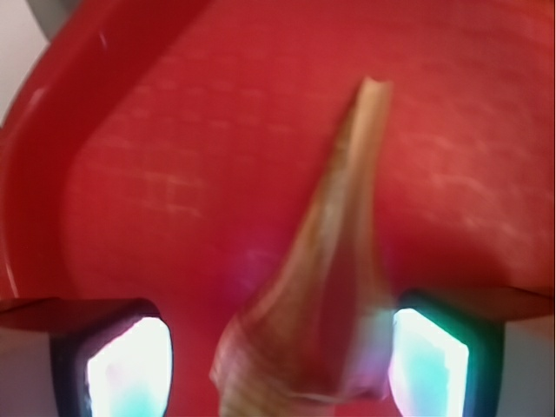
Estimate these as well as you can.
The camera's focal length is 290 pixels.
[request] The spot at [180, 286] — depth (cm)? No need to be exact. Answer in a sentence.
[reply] The camera is separated from the spot at [180, 286] by 11 centimetres.
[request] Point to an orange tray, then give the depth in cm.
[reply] [175, 130], 10 centimetres
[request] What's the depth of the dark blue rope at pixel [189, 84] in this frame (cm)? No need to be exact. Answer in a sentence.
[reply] I can't find the dark blue rope in this picture.
